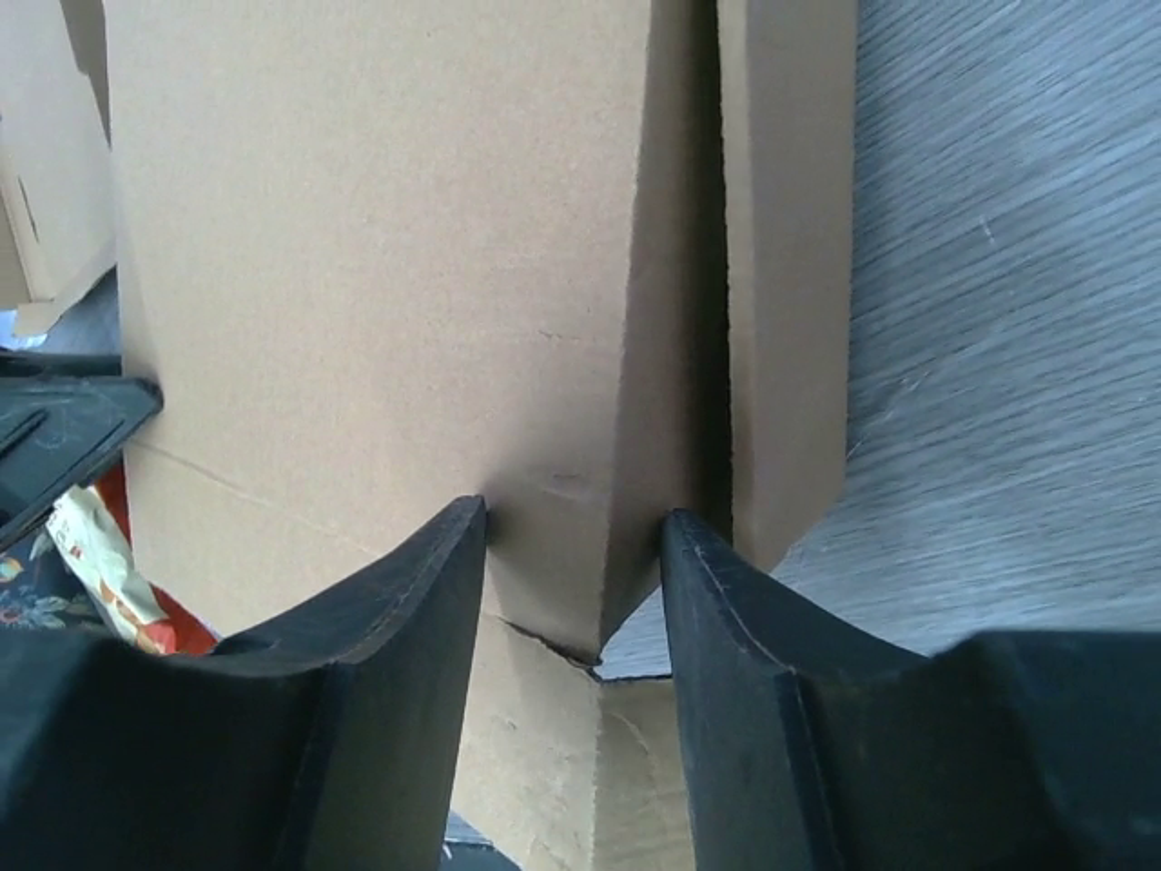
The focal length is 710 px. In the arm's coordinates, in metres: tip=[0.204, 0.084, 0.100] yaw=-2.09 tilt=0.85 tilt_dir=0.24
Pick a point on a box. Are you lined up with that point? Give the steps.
Box: pixel (421, 264)
Where the gripper would land, going straight down: (570, 520)
Offset right in the image ≈ -0.045 m
Offset up in the image ≈ 0.050 m
Image right, in the arm's axes = (cos(yaw), sin(yaw)) = (cos(-2.09), sin(-2.09)) = (-0.496, -0.868)
Image up, in the arm's axes = (-sin(yaw), cos(yaw)) = (0.868, -0.496)
Move = offset right × image right + offset up × image up = -0.045 × (-0.496, -0.868) + 0.050 × (0.868, -0.496) = (0.066, 0.014) m
Goal = tip + move = (0.204, 0.084) + (0.066, 0.014) = (0.270, 0.098) m
Length of the move = √(0.066² + 0.014²) = 0.067 m
Lined up (within 0.02 m)? 0.067 ≥ 0.02, so no
